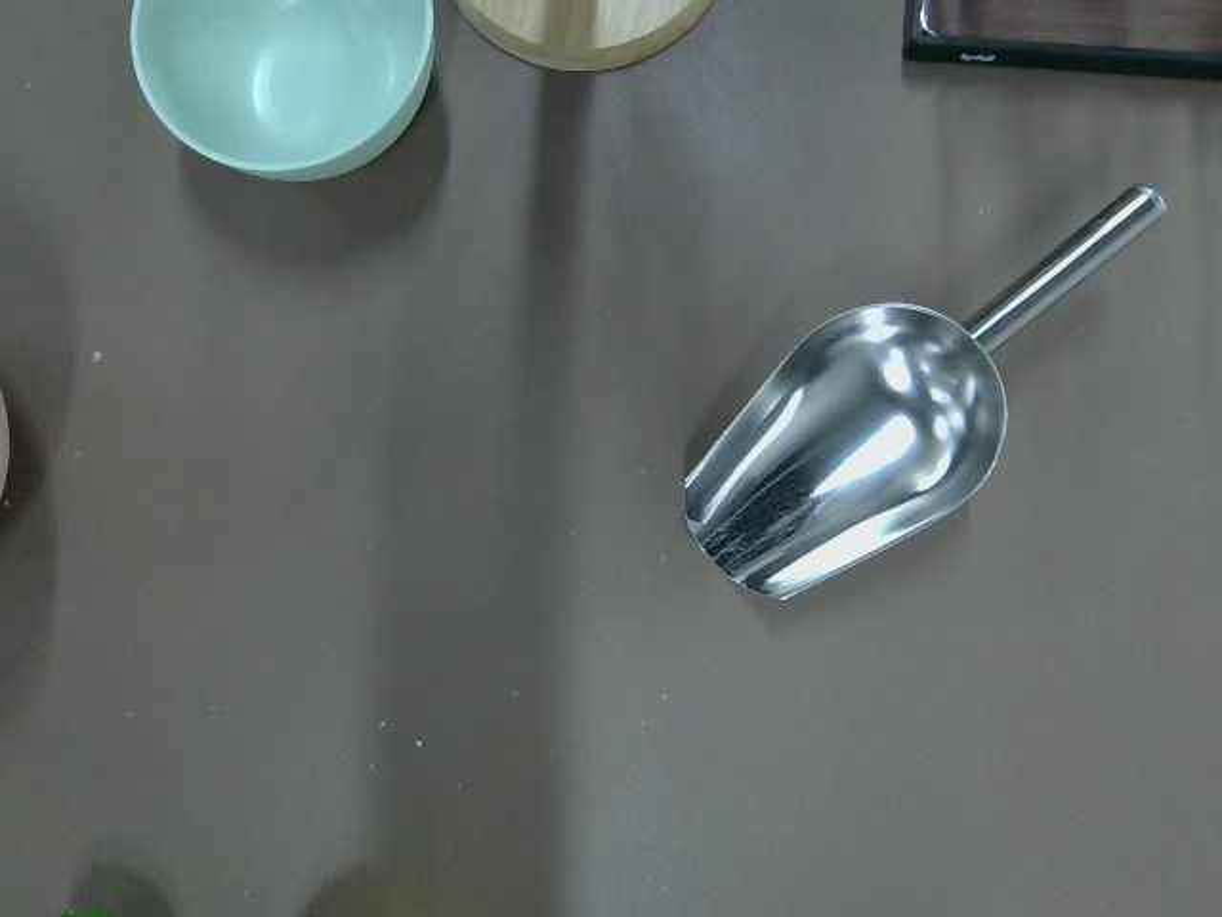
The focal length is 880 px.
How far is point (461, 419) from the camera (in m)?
0.424
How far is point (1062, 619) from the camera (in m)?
0.404
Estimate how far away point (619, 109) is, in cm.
43.1
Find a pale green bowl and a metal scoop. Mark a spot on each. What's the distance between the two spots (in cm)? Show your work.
Pale green bowl: pixel (283, 75), depth ≈ 43.2 cm
Metal scoop: pixel (850, 447), depth ≈ 39.2 cm
Difference in the image plane ≈ 32.3 cm
Depth difference = 43.2 - 39.2 = 4.0 cm
Straight-line distance = √(difference in the image plane² + depth difference²) = √(32.3² + 4.0²) = 32.5 cm
